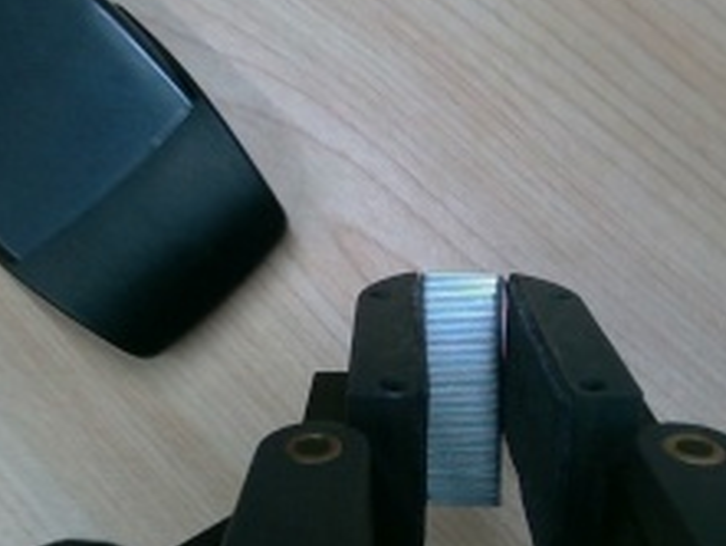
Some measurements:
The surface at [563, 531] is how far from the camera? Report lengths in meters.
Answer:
Roughly 0.075 meters
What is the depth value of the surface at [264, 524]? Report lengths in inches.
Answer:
Roughly 2.3 inches
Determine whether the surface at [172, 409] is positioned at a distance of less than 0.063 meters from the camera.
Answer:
No
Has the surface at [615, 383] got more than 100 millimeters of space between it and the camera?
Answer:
No
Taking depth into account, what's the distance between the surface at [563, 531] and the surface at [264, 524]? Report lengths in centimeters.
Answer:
Roughly 3.4 centimeters
